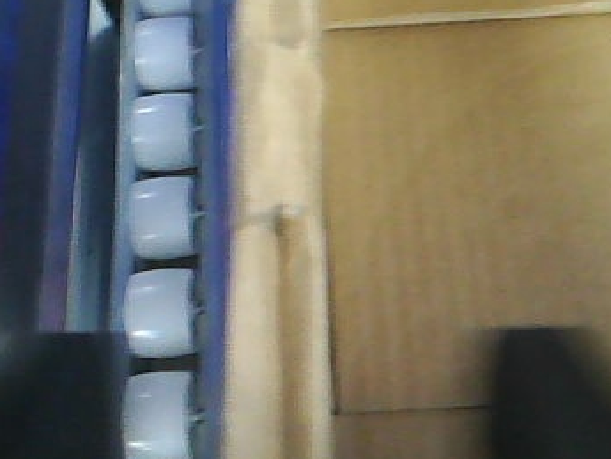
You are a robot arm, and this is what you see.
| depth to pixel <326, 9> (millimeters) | 346 |
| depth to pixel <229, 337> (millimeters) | 96 |
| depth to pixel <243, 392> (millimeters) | 93 |
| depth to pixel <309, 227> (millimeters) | 97 |
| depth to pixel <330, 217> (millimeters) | 324 |
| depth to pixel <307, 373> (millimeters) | 94 |
